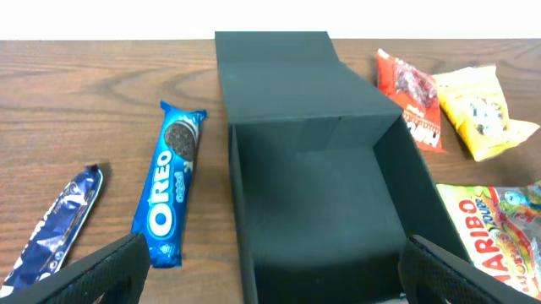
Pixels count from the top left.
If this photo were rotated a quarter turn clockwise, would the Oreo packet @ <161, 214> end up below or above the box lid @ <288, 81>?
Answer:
above
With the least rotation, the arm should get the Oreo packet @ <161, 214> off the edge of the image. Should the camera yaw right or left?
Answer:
right
